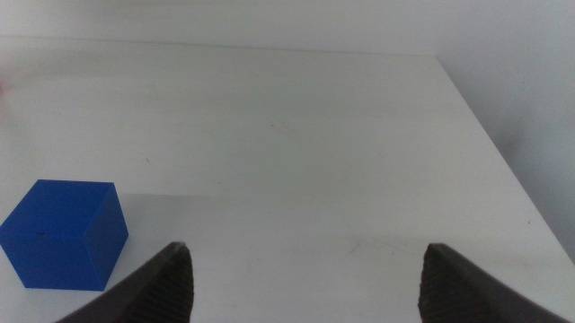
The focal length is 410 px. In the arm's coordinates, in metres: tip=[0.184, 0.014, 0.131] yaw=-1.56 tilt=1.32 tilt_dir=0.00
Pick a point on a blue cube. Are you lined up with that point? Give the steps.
Blue cube: at (66, 235)
Going straight down, the gripper lands: below the image
Error right in the image ≈ -0.131 m
Error up in the image ≈ 0.090 m
Image right, in the arm's axes = (cos(yaw), sin(yaw)) = (cos(-1.56), sin(-1.56)) = (0.011, -1.000)
Image up, in the arm's axes = (-sin(yaw), cos(yaw)) = (1.000, 0.011)
Move = error right × image right + error up × image up = -0.131 × (0.011, -1.000) + 0.090 × (1.000, 0.011) = (0.089, 0.132) m
Target = tip + move = (0.184, 0.014) + (0.089, 0.132) = (0.273, 0.146) m
Distance to move = √(0.089² + 0.132²) = 0.159 m
Lined up (within 0.02 m)? 0.159 ≥ 0.02, so no
